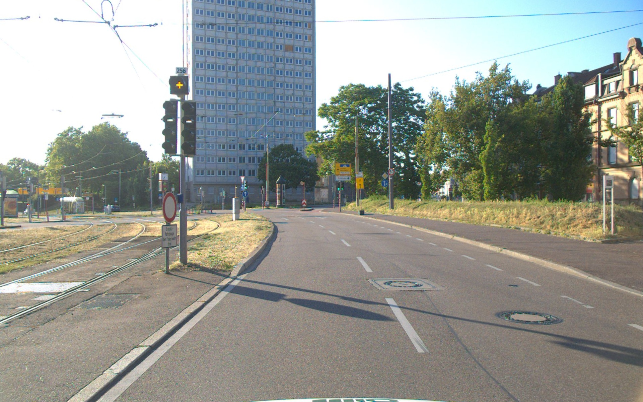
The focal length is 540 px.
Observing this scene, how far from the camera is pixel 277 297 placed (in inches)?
336

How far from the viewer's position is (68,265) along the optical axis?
502 inches

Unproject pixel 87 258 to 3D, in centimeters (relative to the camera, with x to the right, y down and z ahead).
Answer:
(-639, 156, 1445)

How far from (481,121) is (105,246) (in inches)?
1348

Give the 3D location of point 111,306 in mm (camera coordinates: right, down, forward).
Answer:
(-3114, 1494, 7818)

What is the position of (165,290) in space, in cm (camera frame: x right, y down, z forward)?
(-275, 151, 920)

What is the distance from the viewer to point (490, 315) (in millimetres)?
7310

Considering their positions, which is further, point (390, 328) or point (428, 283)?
point (428, 283)

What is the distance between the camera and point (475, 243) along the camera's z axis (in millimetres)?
18384

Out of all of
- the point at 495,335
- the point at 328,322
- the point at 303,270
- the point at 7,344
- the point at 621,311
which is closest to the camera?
the point at 7,344

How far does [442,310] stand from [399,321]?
1.08 metres

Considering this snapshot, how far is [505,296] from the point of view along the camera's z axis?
8824 millimetres

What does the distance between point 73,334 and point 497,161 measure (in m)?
35.0

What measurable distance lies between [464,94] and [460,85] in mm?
882

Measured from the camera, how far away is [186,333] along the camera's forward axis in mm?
6324

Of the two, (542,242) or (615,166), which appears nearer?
(542,242)

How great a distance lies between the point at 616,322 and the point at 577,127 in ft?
126

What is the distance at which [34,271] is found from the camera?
38.4 feet

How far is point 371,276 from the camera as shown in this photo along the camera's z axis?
1085 centimetres

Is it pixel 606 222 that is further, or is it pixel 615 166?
pixel 615 166

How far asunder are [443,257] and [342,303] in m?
6.77

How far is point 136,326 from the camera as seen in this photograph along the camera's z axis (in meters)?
6.49

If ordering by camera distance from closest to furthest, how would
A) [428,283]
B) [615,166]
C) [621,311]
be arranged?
[621,311]
[428,283]
[615,166]
